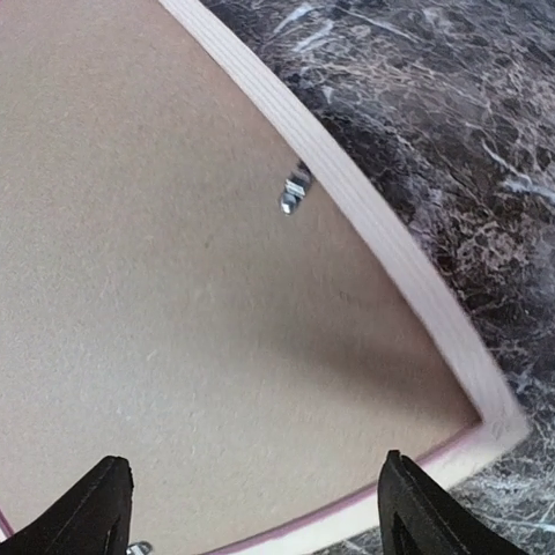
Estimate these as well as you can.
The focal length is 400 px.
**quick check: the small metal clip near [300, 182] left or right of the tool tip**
right

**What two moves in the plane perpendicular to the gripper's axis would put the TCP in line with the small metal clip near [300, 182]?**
right by 0.7in and up by 2.2in

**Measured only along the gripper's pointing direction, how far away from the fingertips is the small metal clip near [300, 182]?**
3.7in

